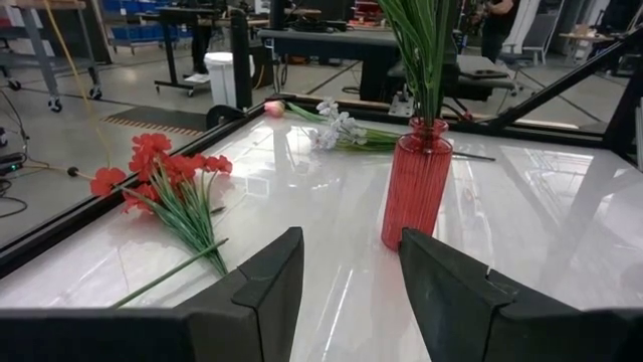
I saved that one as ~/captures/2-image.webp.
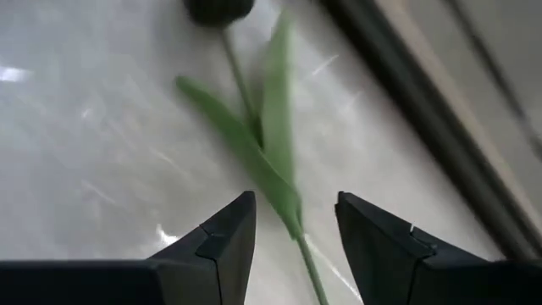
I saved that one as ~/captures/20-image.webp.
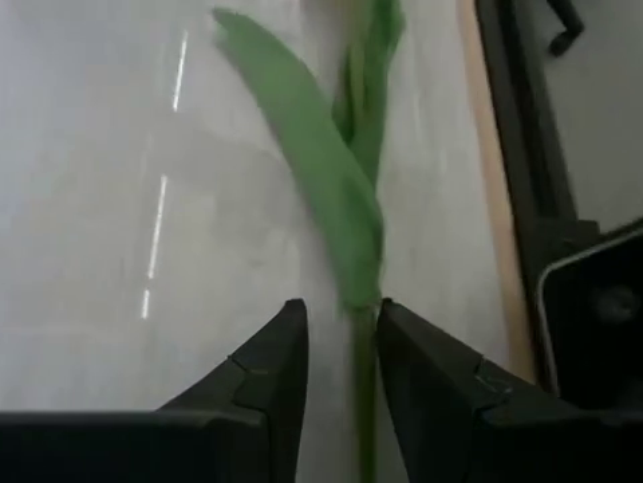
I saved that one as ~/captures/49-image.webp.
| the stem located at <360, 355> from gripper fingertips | 1.0 centimeters |
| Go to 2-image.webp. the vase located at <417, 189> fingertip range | 21.8 centimeters |
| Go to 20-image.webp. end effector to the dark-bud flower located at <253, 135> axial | 4.1 centimeters |
